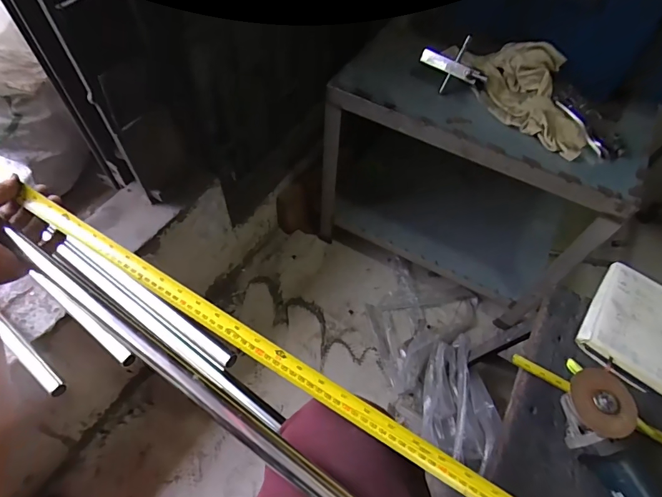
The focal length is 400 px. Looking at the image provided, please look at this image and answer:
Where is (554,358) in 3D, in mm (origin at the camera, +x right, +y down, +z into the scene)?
(371, 183, 668)

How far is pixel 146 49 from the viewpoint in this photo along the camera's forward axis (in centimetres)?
68.5

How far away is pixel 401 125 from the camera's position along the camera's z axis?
78.3 cm

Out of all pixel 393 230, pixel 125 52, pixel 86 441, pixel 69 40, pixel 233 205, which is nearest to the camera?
pixel 69 40

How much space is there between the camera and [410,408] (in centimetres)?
99.0

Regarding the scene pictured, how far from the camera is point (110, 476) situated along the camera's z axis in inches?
34.80

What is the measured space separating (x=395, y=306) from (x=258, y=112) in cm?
64.8

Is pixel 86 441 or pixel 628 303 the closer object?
pixel 628 303

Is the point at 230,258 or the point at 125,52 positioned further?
the point at 230,258

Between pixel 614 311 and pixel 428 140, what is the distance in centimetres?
44.0

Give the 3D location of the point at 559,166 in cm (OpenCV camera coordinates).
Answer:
(40.6, -14.6, 71.3)

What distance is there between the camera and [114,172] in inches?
33.49

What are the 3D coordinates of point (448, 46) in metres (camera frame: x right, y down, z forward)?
(0.246, -0.425, 0.844)

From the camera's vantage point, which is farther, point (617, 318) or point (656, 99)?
point (656, 99)

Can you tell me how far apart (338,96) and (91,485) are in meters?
0.98

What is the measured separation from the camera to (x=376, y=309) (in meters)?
1.14

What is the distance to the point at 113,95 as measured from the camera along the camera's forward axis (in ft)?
2.21

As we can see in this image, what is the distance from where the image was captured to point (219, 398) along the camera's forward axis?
0.38m

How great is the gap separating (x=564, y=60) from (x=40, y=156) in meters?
1.09

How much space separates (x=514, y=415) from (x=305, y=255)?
0.76 metres

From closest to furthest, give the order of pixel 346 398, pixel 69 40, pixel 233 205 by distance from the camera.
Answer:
pixel 346 398, pixel 69 40, pixel 233 205

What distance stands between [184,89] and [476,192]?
838mm

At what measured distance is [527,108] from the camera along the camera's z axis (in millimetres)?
754
